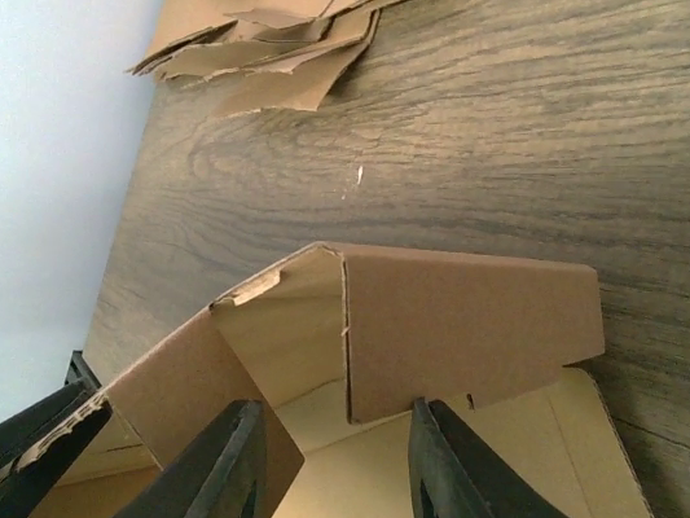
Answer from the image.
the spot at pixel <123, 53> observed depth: 72.4 cm
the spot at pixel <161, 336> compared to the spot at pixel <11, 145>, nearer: the spot at pixel <161, 336>
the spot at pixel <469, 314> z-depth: 11.6 cm
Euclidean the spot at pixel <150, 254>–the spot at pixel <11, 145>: 28.5 cm
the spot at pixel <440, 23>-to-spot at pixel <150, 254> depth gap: 28.3 cm
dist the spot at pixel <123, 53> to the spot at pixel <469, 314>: 77.2 cm
